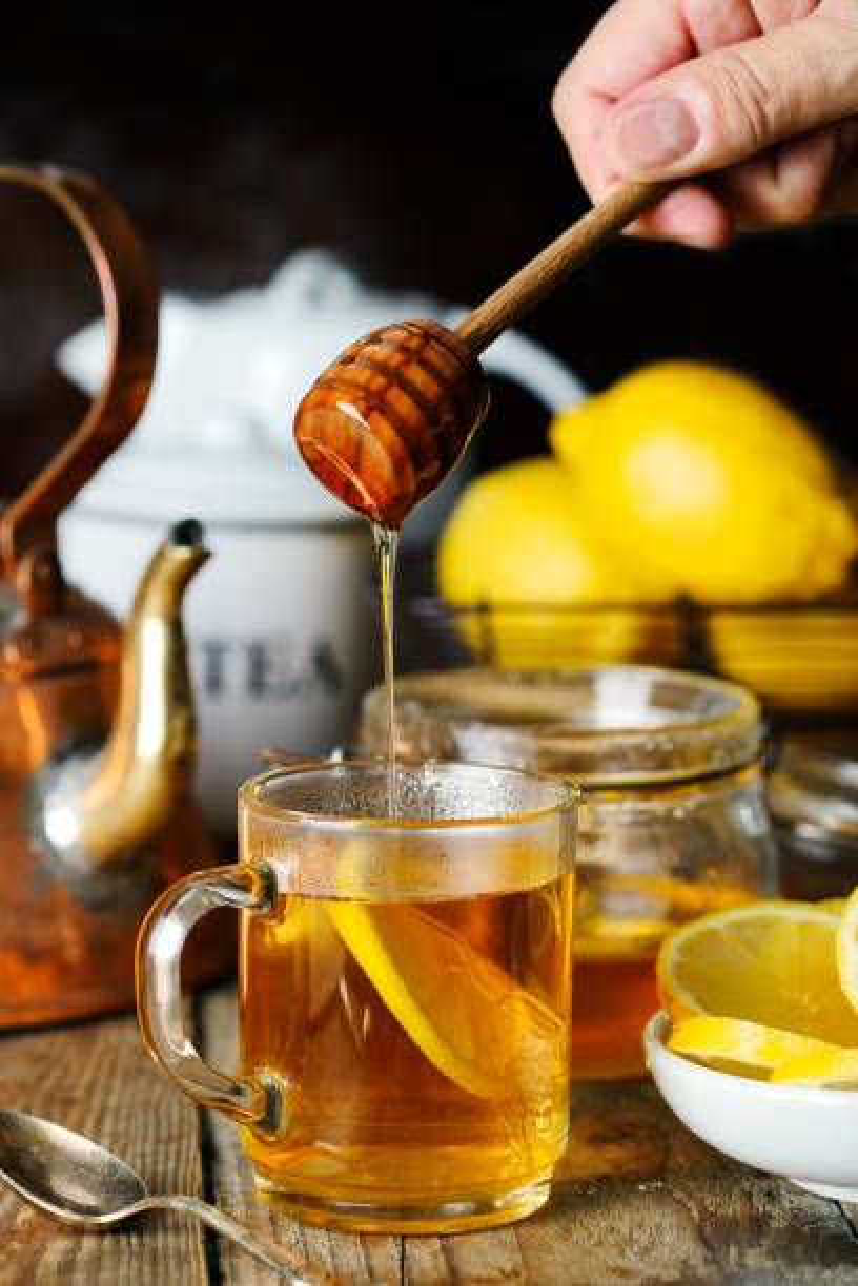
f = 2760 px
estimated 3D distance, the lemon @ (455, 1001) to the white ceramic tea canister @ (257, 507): 27 cm
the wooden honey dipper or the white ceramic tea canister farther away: the white ceramic tea canister
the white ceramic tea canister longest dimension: 17 cm
